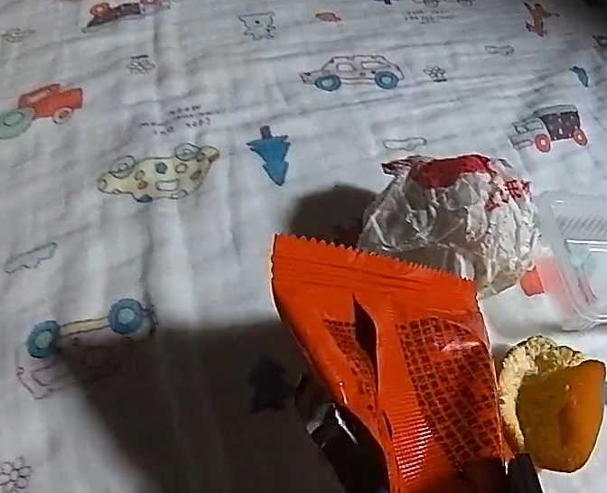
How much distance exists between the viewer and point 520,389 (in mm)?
167

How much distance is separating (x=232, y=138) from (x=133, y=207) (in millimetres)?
52

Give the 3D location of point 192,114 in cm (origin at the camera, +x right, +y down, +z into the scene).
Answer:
(-5.0, -5.8, 23.9)

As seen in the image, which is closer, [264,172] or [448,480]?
[448,480]

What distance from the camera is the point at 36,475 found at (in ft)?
0.477

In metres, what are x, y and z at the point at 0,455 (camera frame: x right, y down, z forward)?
(-0.099, 0.058, 0.147)

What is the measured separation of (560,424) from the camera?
0.493 feet

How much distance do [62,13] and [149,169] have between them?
0.477 feet

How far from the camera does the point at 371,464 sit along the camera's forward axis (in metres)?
0.101

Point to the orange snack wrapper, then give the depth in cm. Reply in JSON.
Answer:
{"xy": [399, 366], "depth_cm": 11.6}

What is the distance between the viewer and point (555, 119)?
27.0cm

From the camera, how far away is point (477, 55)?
30.1 cm

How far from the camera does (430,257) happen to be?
0.565 ft

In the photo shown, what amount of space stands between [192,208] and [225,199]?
0.013 meters

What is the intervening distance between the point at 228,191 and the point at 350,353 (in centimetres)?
12.0

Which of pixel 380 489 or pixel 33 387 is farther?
pixel 33 387

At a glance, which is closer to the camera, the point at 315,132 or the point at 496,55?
the point at 315,132

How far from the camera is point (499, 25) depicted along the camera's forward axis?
1.076 ft
